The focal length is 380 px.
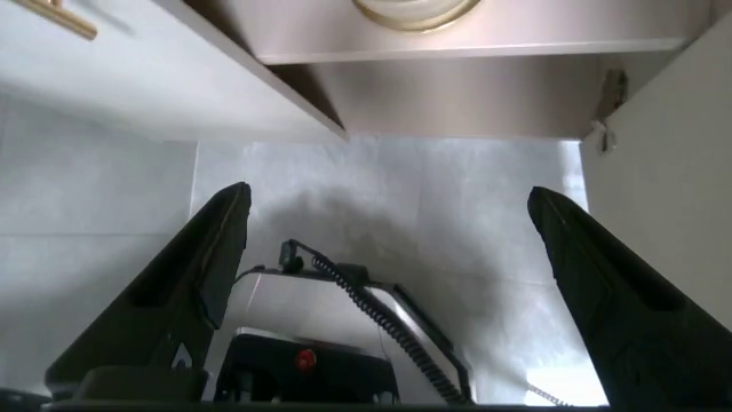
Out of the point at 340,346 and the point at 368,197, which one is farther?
the point at 368,197

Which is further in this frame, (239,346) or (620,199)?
(239,346)

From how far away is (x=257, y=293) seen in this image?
22.82 inches

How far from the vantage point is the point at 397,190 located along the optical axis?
0.766 m

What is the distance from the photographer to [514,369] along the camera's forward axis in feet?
2.276

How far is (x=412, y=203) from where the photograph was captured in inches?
29.79

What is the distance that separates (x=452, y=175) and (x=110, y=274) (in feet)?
2.288

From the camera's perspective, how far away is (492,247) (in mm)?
710

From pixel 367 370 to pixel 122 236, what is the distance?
0.563 metres

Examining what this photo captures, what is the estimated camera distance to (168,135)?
77.6 centimetres

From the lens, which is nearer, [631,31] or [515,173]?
[631,31]

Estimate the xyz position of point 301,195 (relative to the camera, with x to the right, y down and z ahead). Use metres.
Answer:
(-0.137, -0.020, 0.826)

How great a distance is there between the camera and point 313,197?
2.685 ft

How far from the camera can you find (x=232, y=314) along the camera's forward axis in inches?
23.30

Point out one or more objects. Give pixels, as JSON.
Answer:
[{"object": "open door", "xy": [675, 172]}]

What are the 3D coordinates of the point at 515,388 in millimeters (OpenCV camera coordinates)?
(281, 342, 692)

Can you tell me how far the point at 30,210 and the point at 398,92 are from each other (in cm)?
61.8

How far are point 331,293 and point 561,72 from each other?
47.4cm
